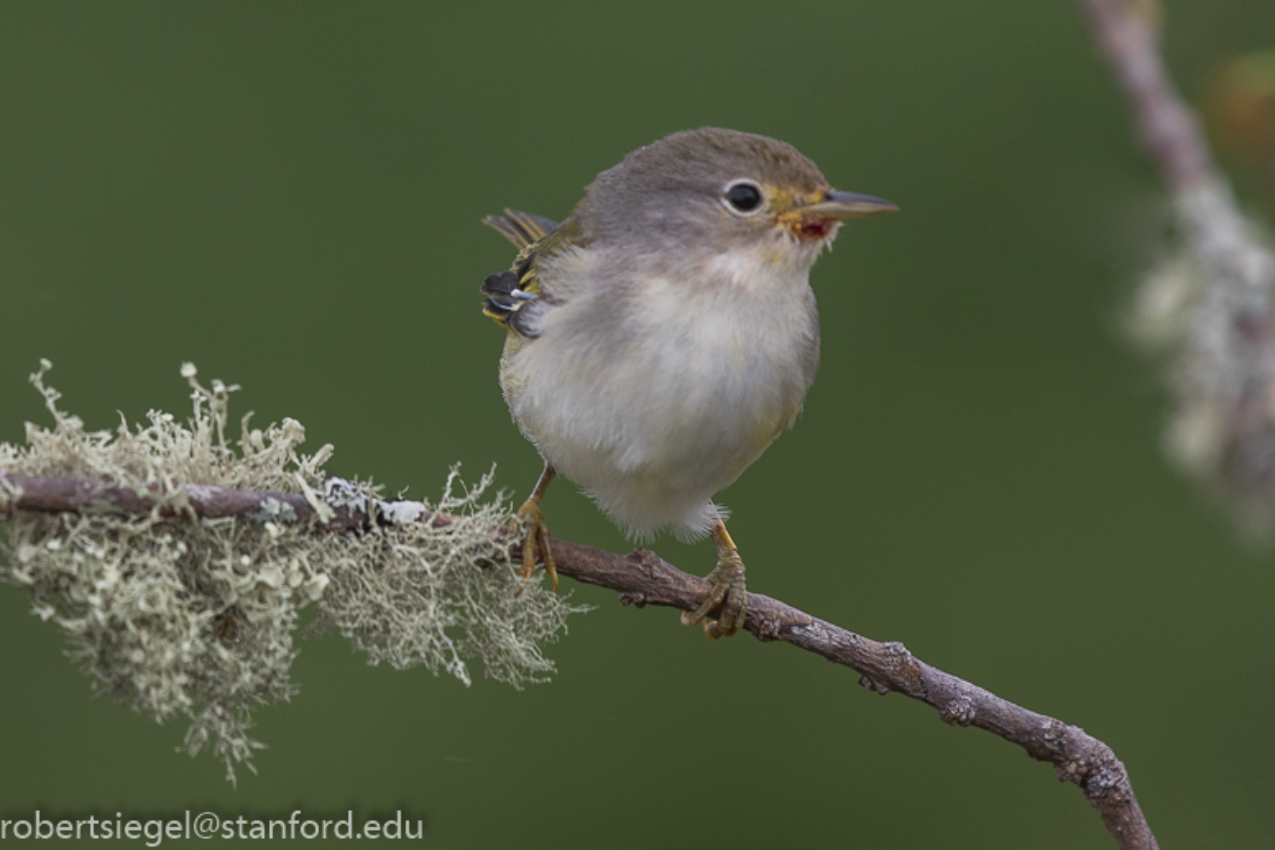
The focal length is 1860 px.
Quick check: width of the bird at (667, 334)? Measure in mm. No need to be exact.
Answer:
39
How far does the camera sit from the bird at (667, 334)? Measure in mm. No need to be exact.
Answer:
208
